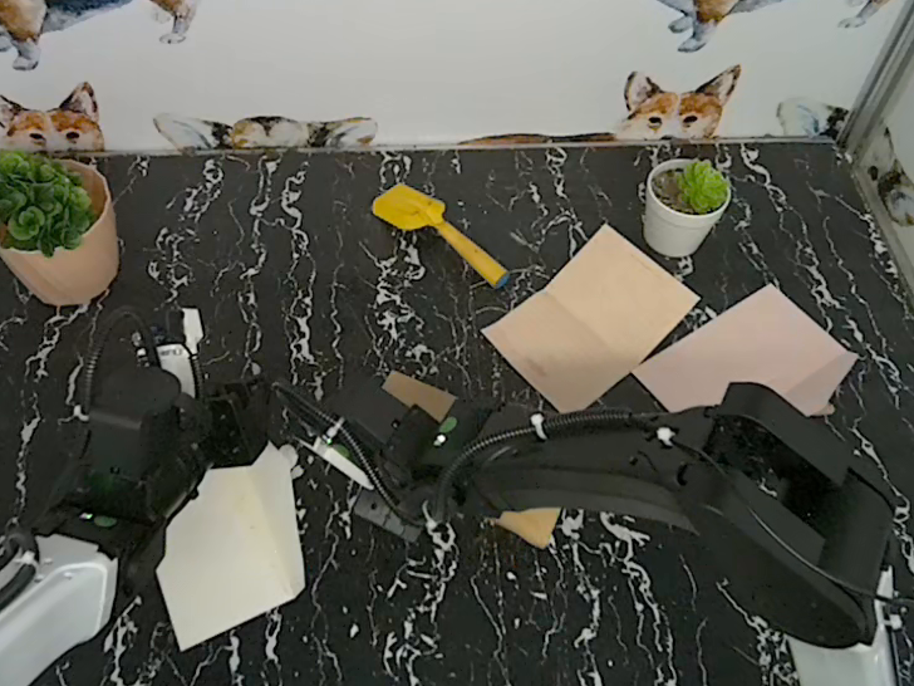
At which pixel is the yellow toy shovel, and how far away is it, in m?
(409, 210), 1.151 m
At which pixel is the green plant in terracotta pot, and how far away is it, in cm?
(49, 223), 96.0 cm
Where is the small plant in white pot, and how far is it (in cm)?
(683, 197), 106.1 cm
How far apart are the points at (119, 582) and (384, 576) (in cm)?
32.4
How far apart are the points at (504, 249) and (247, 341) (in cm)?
32.6
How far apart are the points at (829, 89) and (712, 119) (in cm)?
14.7
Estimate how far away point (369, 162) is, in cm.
123.5
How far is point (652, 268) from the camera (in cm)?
105.8
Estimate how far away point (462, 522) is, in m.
0.675
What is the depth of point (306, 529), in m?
0.914
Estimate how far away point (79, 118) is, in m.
1.240
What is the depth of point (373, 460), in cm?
72.2
